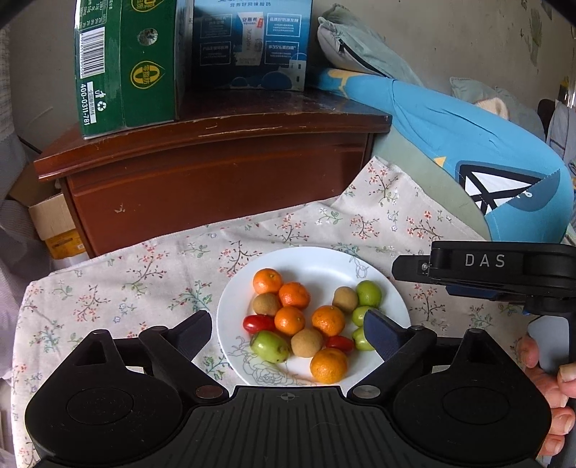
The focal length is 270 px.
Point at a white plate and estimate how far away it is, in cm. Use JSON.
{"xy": [323, 270], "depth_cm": 33.1}
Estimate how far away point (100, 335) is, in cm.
7.9
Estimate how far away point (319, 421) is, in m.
0.051
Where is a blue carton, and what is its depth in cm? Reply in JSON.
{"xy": [244, 44], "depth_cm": 40.9}
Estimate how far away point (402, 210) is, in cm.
37.6
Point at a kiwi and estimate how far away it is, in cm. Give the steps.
Pixel: (345, 299)
Edges: (334, 292), (357, 305)
Apparent size = √((357 - 334)² + (305 - 292)²) = 26 px
Real size ≈ 2.9 cm
Distance from the camera = focal length · real size / apparent size = 270 · 2.9 / 26 = 30.1 cm
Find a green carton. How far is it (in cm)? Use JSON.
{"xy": [133, 46], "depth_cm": 17.5}
